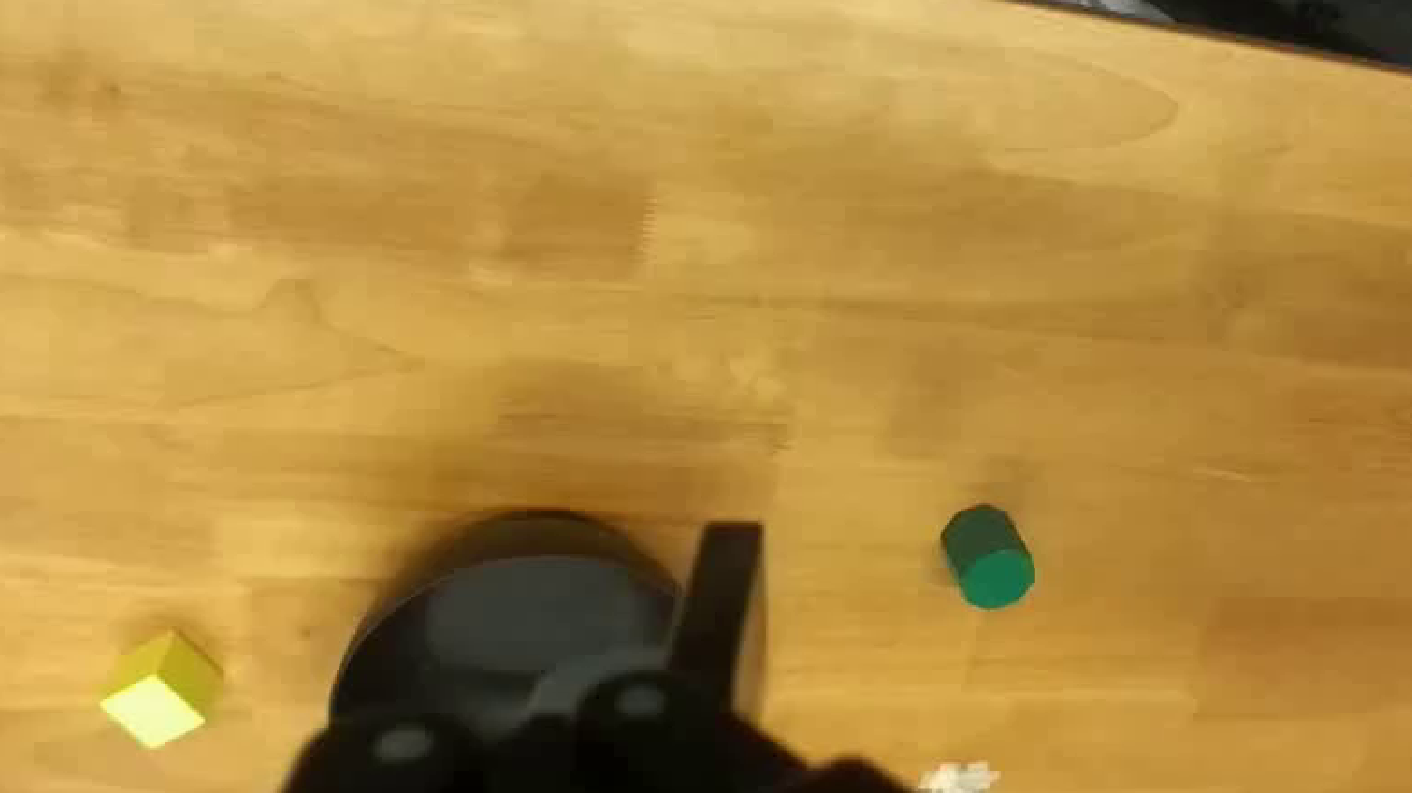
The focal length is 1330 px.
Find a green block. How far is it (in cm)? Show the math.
Location: (987, 556)
Opposite edges: (960, 510), (1013, 605)
Span in the image = sqrt((1013 - 960)^2 + (605 - 510)^2) = 109 px
Actual span: about 5.4 cm
Distance = focal length * actual span / span in the image = 1330 * 5.4 / 109 = 65.9 cm
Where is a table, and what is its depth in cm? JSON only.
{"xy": [788, 209], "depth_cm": 56.6}
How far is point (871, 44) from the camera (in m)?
0.539
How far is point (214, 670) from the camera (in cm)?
61.4
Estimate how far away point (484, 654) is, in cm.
64.3
